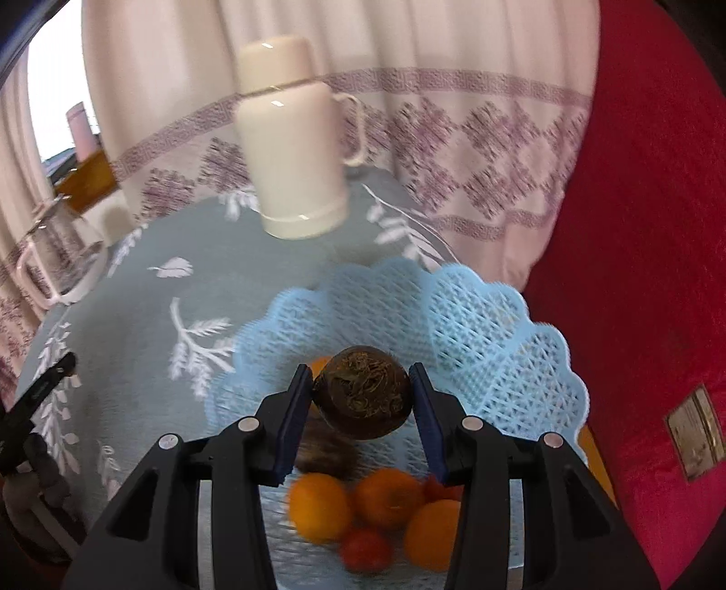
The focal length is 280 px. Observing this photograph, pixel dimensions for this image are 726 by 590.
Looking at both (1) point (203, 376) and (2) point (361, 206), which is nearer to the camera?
(1) point (203, 376)

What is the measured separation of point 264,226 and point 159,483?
348 mm

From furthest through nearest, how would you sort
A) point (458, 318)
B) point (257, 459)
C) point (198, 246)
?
point (198, 246)
point (458, 318)
point (257, 459)

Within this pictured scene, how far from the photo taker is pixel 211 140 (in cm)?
42.3

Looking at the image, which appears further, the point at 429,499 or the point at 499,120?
the point at 499,120

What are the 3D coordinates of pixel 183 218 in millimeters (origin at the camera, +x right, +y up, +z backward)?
(-327, 147, -425)

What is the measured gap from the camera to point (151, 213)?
45.4 centimetres

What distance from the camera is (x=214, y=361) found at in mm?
217

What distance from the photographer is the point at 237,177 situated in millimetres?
489

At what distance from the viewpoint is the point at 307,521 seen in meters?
0.098

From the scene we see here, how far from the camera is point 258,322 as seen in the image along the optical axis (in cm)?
17.5

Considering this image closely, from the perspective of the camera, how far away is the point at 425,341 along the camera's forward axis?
199 mm

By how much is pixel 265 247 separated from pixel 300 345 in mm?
184

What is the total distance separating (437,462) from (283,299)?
145mm

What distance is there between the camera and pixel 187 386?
0.200 metres

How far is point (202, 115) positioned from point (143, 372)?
46.3cm

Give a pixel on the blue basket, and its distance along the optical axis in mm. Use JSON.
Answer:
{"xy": [477, 327], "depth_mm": 180}

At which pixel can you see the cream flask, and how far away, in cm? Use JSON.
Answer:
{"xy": [295, 150], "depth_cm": 26.3}

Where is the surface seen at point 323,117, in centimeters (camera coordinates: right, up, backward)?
(-4.0, 19.5, -25.3)
